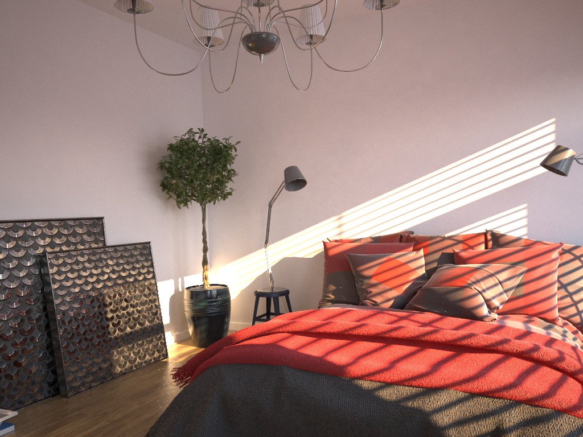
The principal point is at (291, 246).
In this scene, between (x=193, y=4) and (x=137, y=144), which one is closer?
(x=193, y=4)

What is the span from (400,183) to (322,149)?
815mm

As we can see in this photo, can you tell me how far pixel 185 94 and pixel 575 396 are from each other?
4.30m

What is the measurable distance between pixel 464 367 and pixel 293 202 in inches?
116

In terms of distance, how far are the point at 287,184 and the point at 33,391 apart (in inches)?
96.0

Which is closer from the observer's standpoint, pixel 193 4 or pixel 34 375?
pixel 34 375

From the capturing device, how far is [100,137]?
13.4 feet

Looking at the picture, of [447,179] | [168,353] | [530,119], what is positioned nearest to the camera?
[530,119]

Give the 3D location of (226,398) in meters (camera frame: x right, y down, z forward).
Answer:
(-0.32, 0.76, 2.51)

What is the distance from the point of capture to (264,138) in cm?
499

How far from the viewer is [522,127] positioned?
3946 mm

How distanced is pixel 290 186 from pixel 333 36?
1484 mm

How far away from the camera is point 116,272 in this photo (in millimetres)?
4000

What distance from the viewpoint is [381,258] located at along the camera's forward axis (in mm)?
3834

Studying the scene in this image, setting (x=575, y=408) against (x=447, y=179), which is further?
(x=447, y=179)

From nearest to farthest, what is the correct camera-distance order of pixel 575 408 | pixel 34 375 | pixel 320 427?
pixel 575 408 → pixel 320 427 → pixel 34 375

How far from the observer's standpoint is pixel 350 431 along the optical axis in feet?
7.28

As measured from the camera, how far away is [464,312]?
314 centimetres

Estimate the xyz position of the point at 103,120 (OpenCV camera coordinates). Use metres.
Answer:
(-1.53, -1.03, 4.12)

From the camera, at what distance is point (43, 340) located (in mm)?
3483

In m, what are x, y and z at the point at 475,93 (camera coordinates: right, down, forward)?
(1.49, -1.24, 4.08)

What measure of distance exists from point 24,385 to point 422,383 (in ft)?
8.61

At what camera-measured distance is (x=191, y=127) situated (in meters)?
5.12
